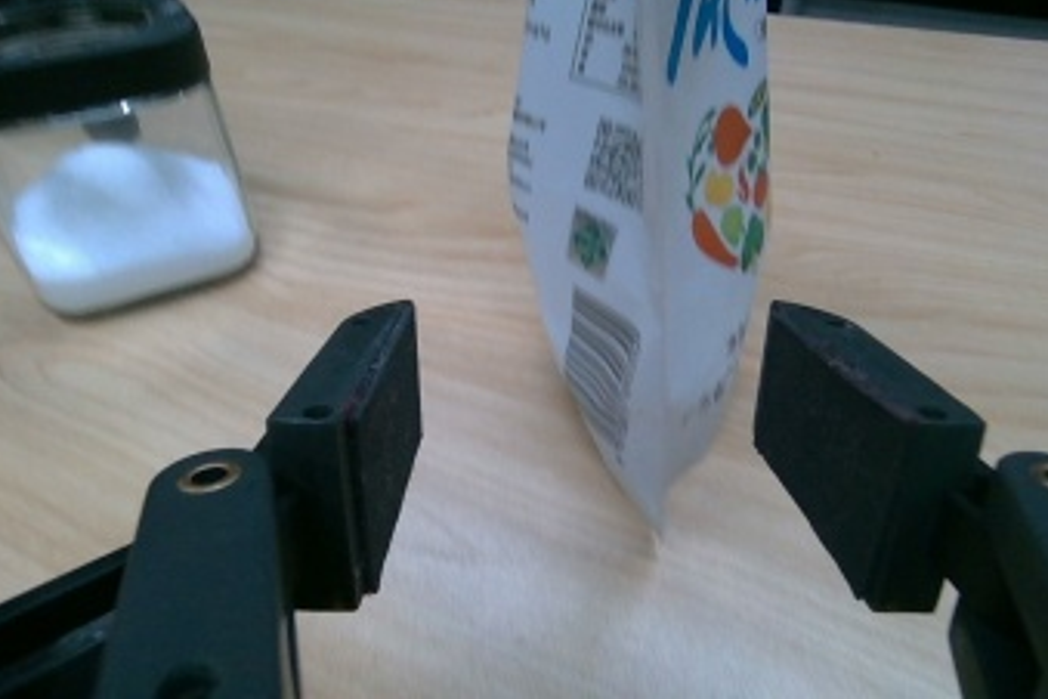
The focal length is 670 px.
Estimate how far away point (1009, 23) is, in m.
1.33
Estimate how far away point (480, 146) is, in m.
0.32
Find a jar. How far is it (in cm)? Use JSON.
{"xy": [88, 150], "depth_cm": 19.1}
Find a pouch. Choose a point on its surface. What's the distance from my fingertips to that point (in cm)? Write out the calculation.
Where the fingertips would meet: pixel (586, 366), depth ≈ 11.2 cm
Pouch: pixel (650, 190), depth ≈ 12.3 cm
Ahead = object depth - fingertip depth = 12.3 - 11.2 = 1.1 cm
Right of the fingertips ≈ 1.3 cm
Down from the fingertips ≈ -3.2 cm
Total distance = √(ahead² + right² + down²) = √(1.1² + 1.3² + (-3.2)²) = 3.6 cm
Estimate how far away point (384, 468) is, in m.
0.08
